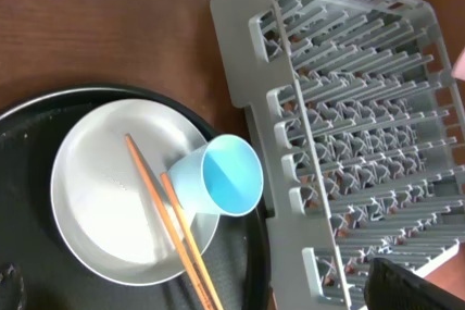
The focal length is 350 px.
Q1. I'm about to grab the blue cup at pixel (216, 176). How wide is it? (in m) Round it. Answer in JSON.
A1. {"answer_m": 0.09}

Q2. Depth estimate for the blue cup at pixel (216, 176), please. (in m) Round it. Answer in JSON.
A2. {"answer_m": 0.37}

